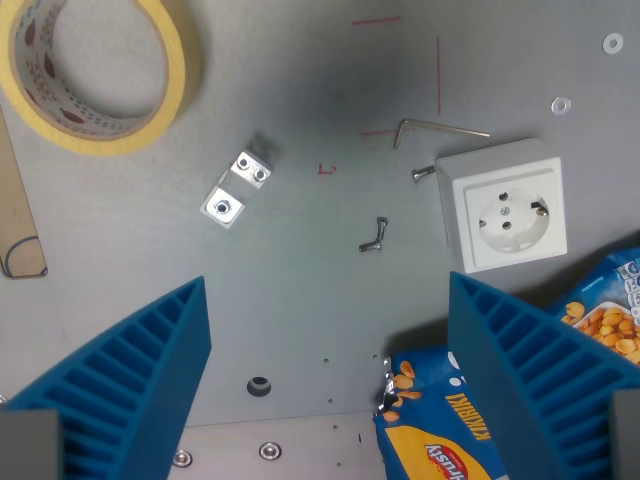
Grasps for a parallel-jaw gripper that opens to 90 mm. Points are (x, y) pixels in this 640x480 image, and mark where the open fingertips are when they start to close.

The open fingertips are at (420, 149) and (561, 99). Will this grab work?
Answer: No

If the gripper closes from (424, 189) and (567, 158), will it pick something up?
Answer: Yes

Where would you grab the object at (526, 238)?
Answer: [[431, 217], [568, 187]]

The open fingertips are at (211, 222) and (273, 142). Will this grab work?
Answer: Yes

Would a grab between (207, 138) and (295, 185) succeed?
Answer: Yes

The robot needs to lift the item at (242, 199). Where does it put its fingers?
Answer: [[209, 161], [267, 201]]

